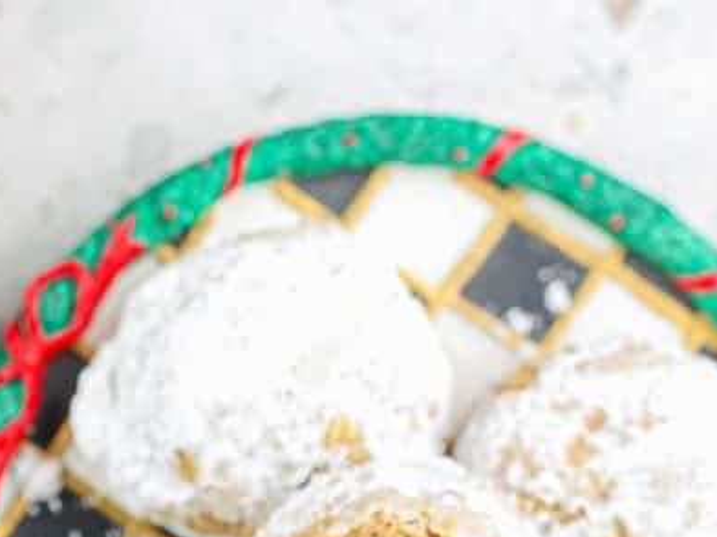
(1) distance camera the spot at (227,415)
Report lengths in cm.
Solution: I'd estimate 33.3 centimetres.
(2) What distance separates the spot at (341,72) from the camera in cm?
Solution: I'd say 39.5 centimetres.
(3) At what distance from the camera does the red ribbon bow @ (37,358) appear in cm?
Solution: 35.8 centimetres.
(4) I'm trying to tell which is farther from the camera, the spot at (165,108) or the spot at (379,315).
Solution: The farther one is the spot at (165,108).
